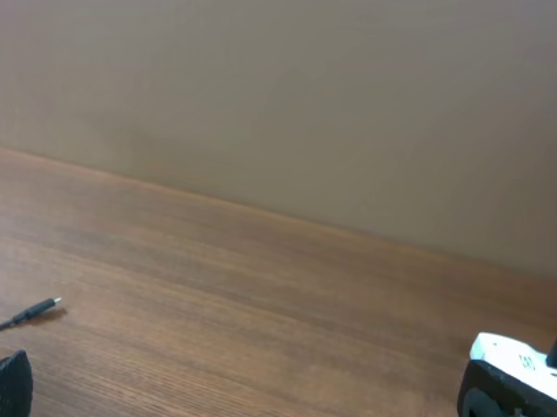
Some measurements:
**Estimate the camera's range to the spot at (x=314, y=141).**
60.0 centimetres.

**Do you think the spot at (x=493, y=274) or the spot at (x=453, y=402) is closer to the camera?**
The spot at (x=453, y=402).

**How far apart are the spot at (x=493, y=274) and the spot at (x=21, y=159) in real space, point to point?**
69.7 centimetres.

